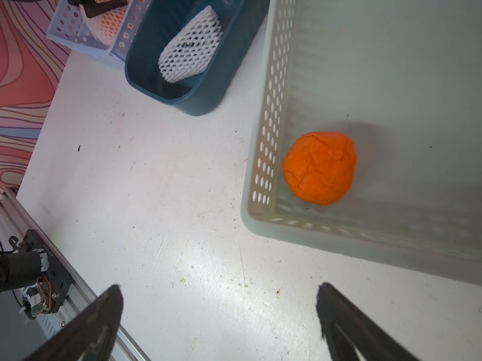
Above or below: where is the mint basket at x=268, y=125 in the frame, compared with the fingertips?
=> above
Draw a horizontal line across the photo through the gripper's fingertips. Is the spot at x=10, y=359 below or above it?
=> below
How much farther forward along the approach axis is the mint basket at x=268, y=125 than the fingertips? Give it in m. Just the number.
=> 0.145
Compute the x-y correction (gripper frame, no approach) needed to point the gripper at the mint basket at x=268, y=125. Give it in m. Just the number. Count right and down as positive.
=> (+0.046, -0.043)
